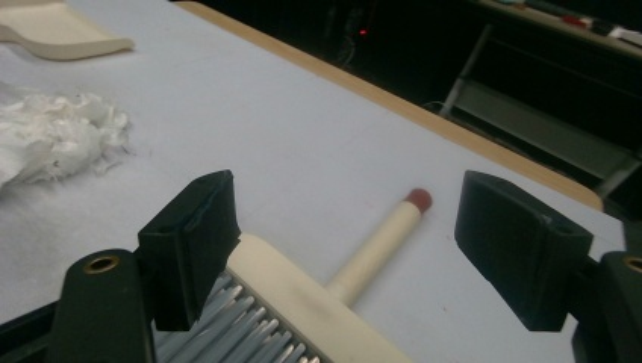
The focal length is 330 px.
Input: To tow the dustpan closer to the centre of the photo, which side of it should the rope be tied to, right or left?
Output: right
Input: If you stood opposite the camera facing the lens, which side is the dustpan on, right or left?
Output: right
